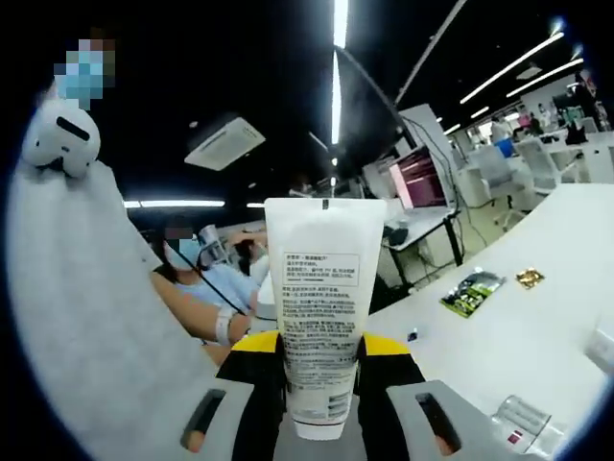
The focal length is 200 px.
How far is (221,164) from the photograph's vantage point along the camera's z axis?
265.7cm

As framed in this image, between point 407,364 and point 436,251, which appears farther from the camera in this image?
point 436,251

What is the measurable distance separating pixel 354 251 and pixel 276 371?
60 mm

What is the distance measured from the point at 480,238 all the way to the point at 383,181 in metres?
3.12

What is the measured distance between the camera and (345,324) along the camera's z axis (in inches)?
3.59

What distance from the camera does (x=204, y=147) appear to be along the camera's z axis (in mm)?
2038

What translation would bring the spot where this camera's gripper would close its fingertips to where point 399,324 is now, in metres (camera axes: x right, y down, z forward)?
(0.175, 0.141, 0.293)

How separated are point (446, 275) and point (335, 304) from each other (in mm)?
545

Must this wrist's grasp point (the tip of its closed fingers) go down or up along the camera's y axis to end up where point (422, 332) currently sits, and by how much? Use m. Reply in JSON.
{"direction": "down", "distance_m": 0.136}

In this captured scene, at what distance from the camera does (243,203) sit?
4.74 metres

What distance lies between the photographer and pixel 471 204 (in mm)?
2707

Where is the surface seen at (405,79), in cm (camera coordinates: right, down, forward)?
(151.8, -286.0, 252.4)

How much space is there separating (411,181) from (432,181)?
0.13 meters

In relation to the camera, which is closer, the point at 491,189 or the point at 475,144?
the point at 491,189

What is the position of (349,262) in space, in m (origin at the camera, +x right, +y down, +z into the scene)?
(0.012, 0.009, 0.084)

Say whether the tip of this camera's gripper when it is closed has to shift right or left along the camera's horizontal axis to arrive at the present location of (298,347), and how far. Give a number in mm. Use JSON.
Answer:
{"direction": "left", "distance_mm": 22}

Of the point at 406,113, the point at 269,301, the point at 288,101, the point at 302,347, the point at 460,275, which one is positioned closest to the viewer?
the point at 302,347

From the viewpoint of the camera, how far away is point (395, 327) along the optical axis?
1.369 feet

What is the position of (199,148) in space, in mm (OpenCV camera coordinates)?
(-1484, -1128, 1989)

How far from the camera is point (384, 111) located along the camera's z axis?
1.548ft

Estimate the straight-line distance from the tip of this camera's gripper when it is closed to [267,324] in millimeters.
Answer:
97

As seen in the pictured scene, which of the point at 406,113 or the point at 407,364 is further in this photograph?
the point at 406,113

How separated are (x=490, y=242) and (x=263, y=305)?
93.78 inches

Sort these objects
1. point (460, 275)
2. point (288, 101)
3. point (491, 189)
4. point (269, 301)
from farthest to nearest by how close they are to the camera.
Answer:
point (288, 101)
point (491, 189)
point (460, 275)
point (269, 301)

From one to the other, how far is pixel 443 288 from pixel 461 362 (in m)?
0.25

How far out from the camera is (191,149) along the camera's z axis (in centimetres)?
205.0

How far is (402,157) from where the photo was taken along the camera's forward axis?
713mm
